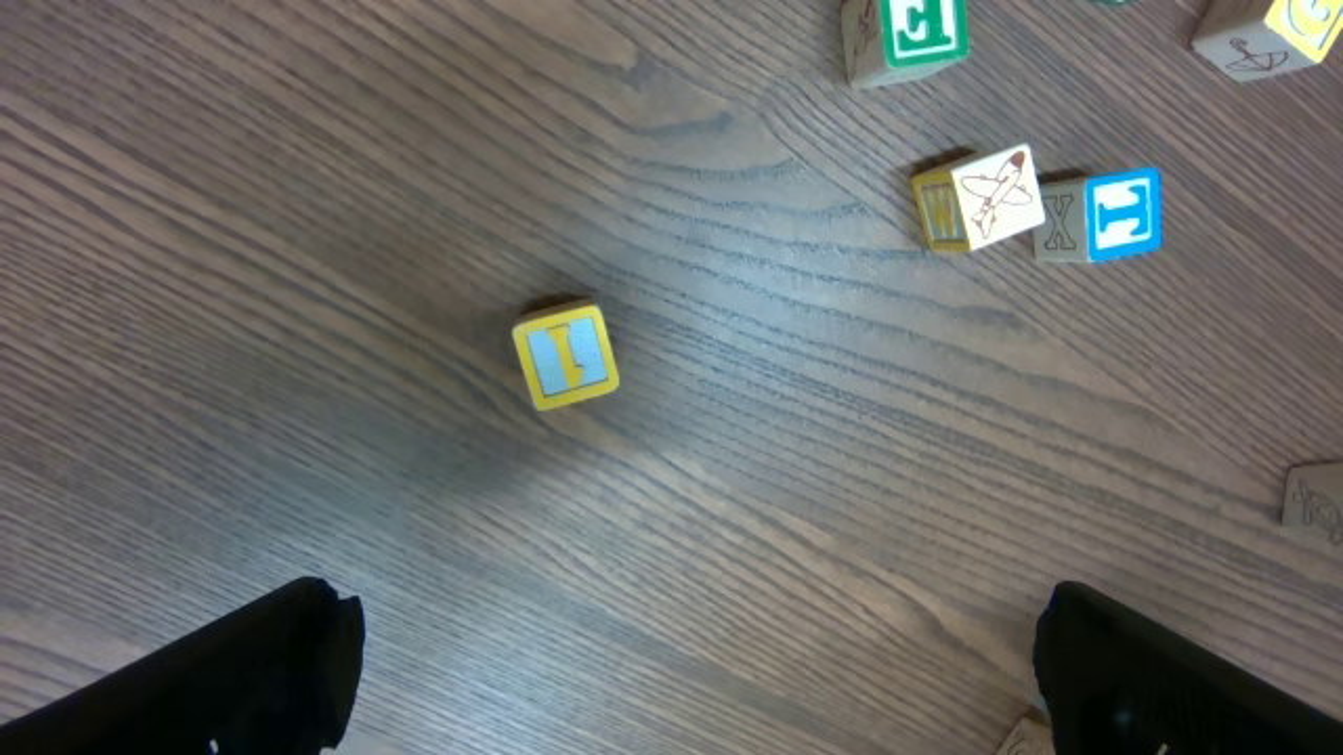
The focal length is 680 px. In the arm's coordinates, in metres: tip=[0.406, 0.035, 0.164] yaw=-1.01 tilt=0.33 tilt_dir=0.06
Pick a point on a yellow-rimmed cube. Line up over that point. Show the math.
Yellow-rimmed cube: at (561, 338)
Where the gripper would land: (599, 395)
Error right in the image ≈ -0.014 m
Error up in the image ≈ 0.025 m
Image right, in the arm's axes = (cos(yaw), sin(yaw)) = (cos(-1.01), sin(-1.01)) = (0.532, -0.847)
Image up, in the arm's axes = (-sin(yaw), cos(yaw)) = (0.847, 0.532)
Move = error right · image right + error up · image up = -0.014 · (0.532, -0.847) + 0.025 · (0.847, 0.532) = (0.014, 0.025) m
Target = tip + move = (0.406, 0.035) + (0.014, 0.025) = (0.420, 0.060) m
Length of the move = √(0.014² + 0.025²) = 0.029 m
Already lined up (within 0.02 m)? 0.029 ≥ 0.02, so no
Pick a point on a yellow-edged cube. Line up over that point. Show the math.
Yellow-edged cube: at (976, 196)
Where the gripper would land: (599, 395)
Error right in the image ≈ 0.130 m
Error up in the image ≈ 0.074 m
Image right, in the arm's axes = (cos(yaw), sin(yaw)) = (cos(-1.01), sin(-1.01)) = (0.532, -0.847)
Image up, in the arm's axes = (-sin(yaw), cos(yaw)) = (0.847, 0.532)
Move = error right · image right + error up · image up = 0.130 · (0.532, -0.847) + 0.074 · (0.847, 0.532) = (0.132, -0.071) m
Target = tip + move = (0.406, 0.035) + (0.132, -0.071) = (0.538, -0.036) m
Length of the move = √(0.132² + (-0.071)²) = 0.150 m
Already lined up (within 0.02 m)? 0.150 ≥ 0.02, so no
